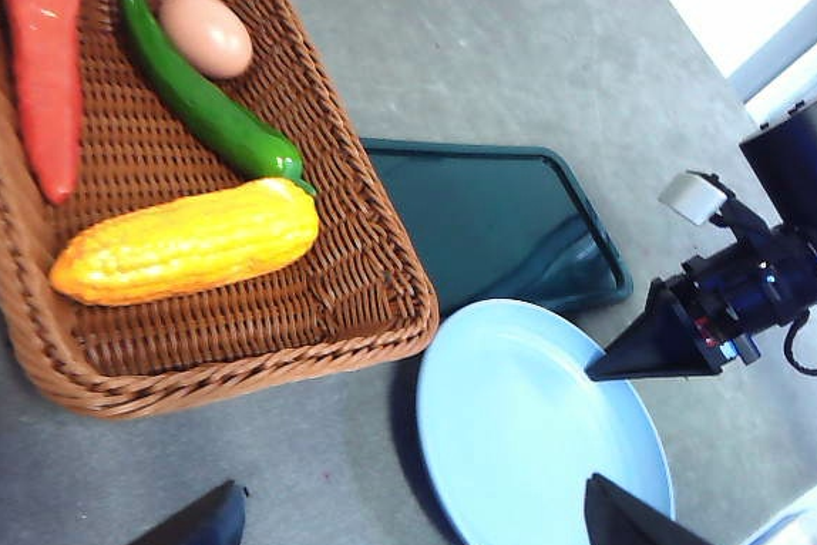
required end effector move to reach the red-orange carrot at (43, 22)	Left by 7.3 in, up by 4.2 in, forward by 9.8 in.
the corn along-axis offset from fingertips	7.3 in.
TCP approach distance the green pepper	10.9 in.
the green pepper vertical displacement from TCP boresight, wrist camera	Up by 1.8 in.
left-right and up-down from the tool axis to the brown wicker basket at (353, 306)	Left by 1.4 in, down by 1.6 in.
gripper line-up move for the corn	Left by 4.1 in, up by 0.3 in.
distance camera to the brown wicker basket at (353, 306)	14.4 in.
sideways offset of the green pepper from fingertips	Left by 3.7 in.
